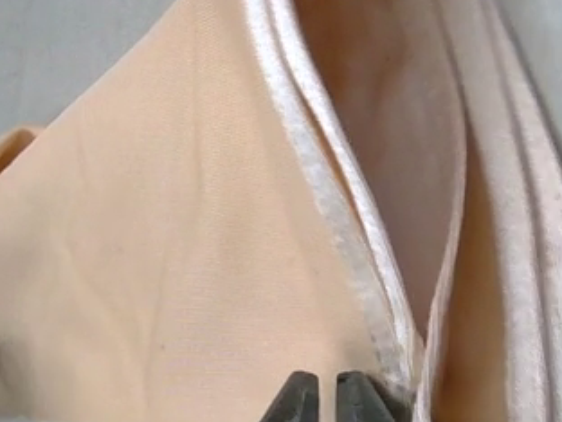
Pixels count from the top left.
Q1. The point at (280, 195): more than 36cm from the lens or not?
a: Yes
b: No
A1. b: No

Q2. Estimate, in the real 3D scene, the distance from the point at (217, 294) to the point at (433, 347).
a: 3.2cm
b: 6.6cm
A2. b: 6.6cm

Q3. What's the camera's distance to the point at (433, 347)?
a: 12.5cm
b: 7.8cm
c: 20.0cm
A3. a: 12.5cm

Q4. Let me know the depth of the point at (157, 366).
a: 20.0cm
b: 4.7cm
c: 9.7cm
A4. a: 20.0cm

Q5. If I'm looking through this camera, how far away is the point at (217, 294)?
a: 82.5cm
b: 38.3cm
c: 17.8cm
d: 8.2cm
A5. c: 17.8cm

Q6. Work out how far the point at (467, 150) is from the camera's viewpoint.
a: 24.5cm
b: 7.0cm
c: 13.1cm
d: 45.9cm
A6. c: 13.1cm

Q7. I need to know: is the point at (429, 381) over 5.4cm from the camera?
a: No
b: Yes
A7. b: Yes

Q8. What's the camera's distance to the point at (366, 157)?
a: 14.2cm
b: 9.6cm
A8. a: 14.2cm

